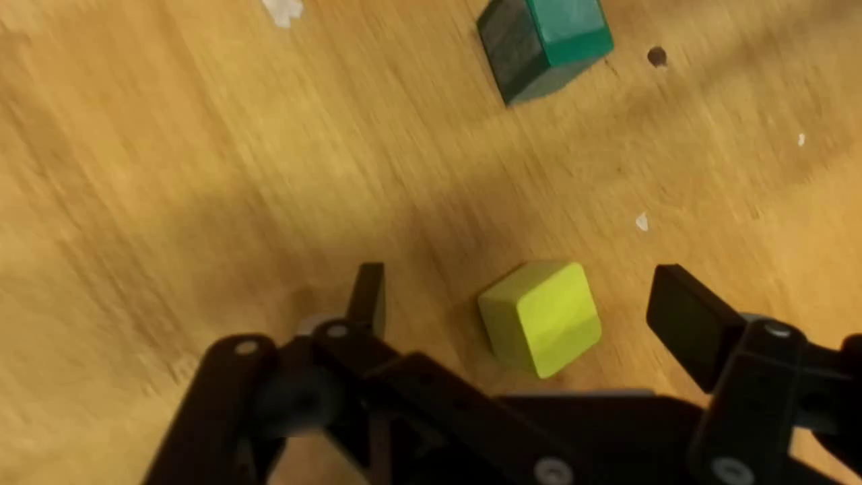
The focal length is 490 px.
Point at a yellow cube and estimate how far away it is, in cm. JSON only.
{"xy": [537, 307], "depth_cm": 16.4}
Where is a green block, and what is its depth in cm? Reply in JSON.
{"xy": [546, 36], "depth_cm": 16.7}
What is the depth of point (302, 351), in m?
0.113
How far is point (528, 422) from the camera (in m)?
0.077
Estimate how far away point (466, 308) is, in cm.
19.7
